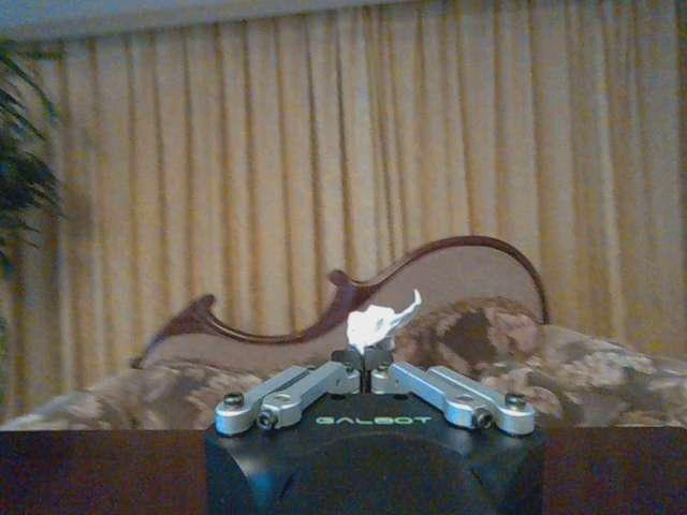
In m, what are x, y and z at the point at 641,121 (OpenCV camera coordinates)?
(1.537, -0.709, 2.124)

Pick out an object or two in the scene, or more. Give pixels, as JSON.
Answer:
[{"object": "white scrap", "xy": [380, 322]}]

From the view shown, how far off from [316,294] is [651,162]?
72.53 inches

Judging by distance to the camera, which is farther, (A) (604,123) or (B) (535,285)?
(A) (604,123)

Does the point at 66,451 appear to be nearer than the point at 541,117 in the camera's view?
Yes

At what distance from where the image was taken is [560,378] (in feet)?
3.326

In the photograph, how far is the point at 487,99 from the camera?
2185 mm

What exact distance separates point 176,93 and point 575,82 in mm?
2130

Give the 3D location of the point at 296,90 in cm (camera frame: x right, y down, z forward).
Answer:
(-23.1, -91.5, 225.1)

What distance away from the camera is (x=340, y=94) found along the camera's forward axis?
221.1cm

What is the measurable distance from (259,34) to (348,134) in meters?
0.753

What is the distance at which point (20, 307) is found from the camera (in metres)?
2.404

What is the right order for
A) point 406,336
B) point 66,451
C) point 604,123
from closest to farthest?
point 66,451
point 406,336
point 604,123

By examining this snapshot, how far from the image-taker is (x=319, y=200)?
2.233m

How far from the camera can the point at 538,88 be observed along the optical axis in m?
2.158

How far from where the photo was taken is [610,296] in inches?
82.48

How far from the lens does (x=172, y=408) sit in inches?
56.64

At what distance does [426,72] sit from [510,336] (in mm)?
1520
